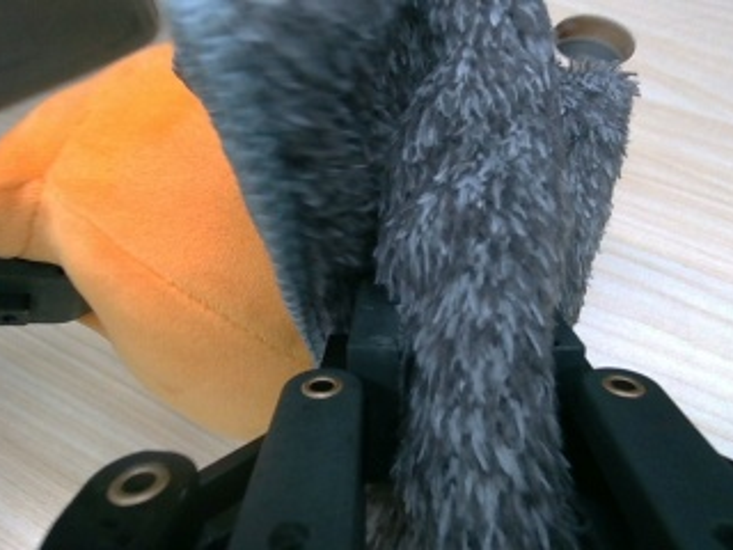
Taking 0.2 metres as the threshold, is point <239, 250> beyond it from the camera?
No.
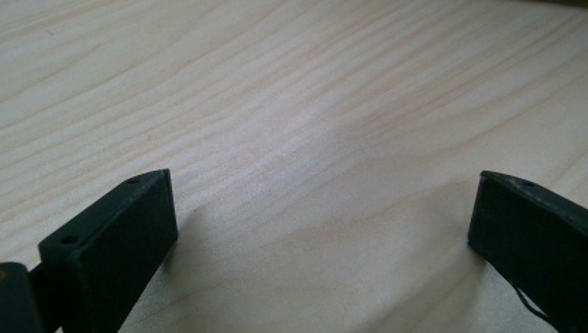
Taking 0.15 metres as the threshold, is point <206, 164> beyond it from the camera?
No.
